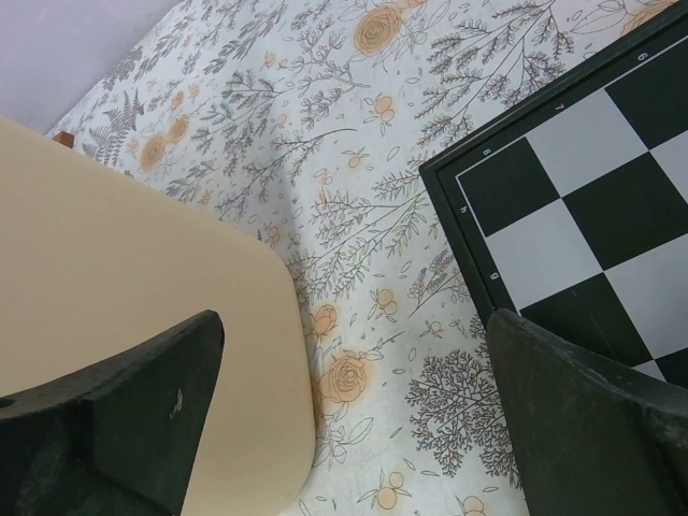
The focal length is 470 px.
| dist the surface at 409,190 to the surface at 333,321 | 0.092 m |
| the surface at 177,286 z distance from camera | 0.223 m |
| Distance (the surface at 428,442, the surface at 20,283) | 0.190 m |
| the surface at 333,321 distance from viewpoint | 0.288 m |
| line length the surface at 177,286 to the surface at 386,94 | 0.185 m |
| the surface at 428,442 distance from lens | 0.233 m |
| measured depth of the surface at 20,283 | 0.163 m |
